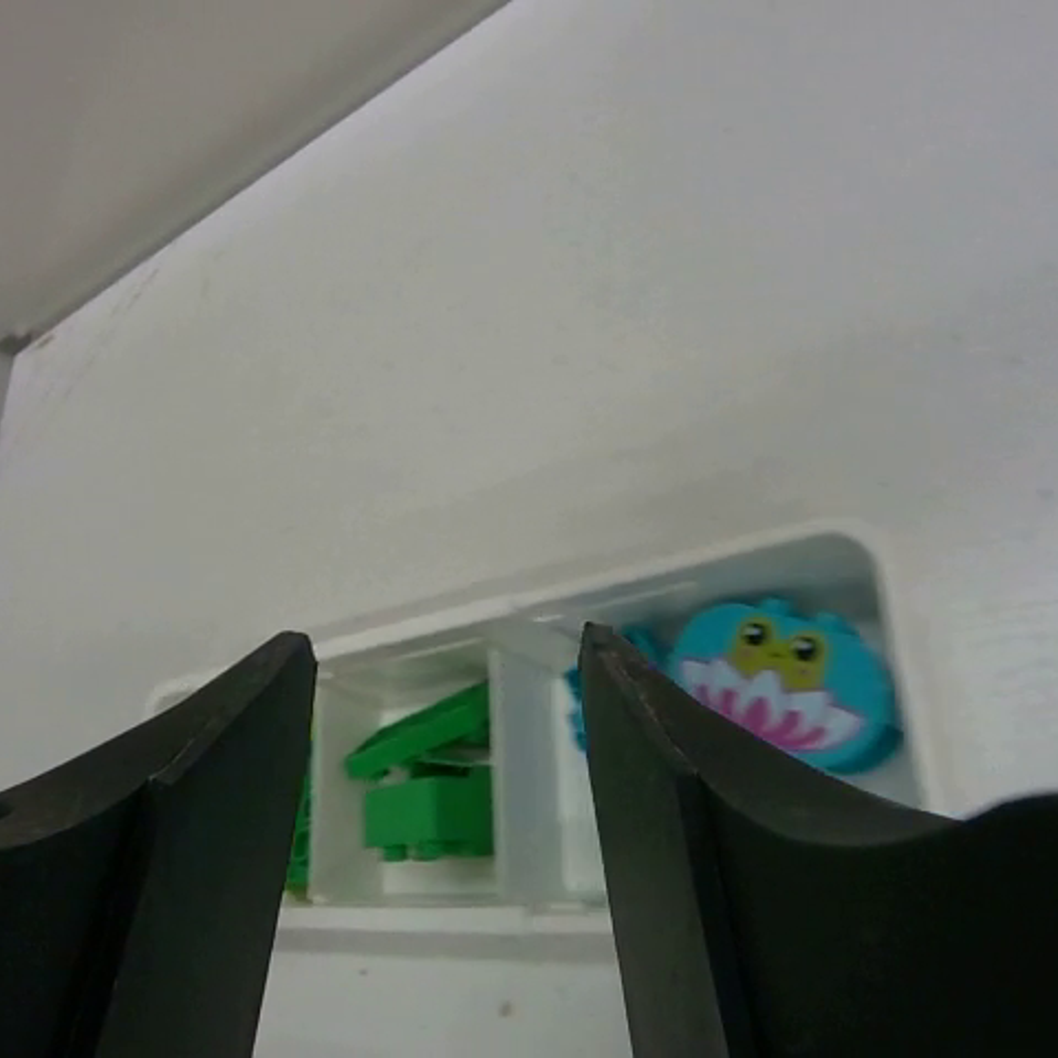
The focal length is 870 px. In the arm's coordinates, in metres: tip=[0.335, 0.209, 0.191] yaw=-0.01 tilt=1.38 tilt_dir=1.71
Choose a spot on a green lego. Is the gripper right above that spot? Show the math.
Green lego: pixel (435, 816)
Where the gripper would land: (795, 778)
Offset right in the image ≈ -0.095 m
Offset up in the image ≈ -0.008 m
Image right, in the arm's axes = (cos(yaw), sin(yaw)) = (cos(-0.01), sin(-0.01)) = (1.000, -0.010)
Image up, in the arm's axes = (-sin(yaw), cos(yaw)) = (0.010, 1.000)
Move = offset right × image right + offset up × image up = -0.095 × (1.000, -0.010) + (-0.008) × (0.010, 1.000) = (-0.095, -0.007) m
Target = tip + move = (0.335, 0.209) + (-0.095, -0.007) = (0.240, 0.202) m
Length of the move = √((-0.095)² + (-0.007)²) = 0.095 m
Lined up (within 0.02 m)? 0.095 ≥ 0.02, so no
